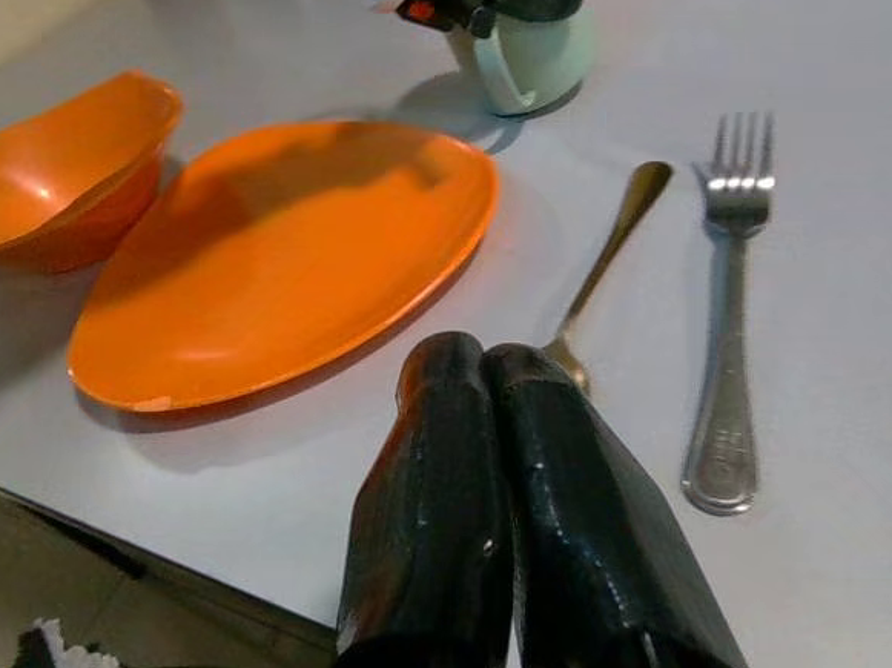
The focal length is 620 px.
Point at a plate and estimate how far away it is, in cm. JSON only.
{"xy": [300, 237], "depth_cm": 33.4}
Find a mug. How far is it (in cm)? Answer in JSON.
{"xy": [528, 65], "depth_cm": 33.0}
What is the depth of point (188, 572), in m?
0.223
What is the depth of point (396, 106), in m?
0.413
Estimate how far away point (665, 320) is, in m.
0.237
